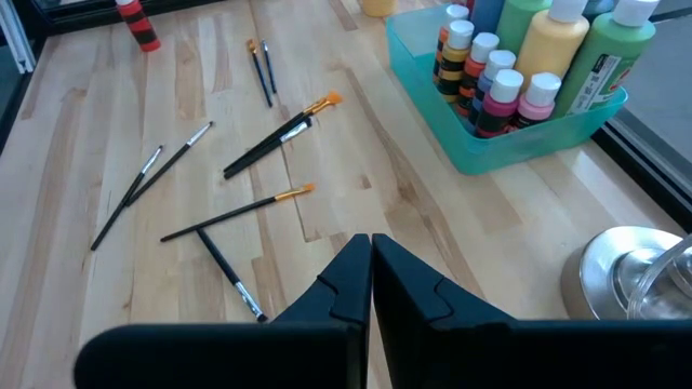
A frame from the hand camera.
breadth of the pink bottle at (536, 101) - 0.03 meters
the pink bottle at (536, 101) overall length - 0.05 meters
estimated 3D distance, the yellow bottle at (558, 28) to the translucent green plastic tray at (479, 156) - 0.13 meters
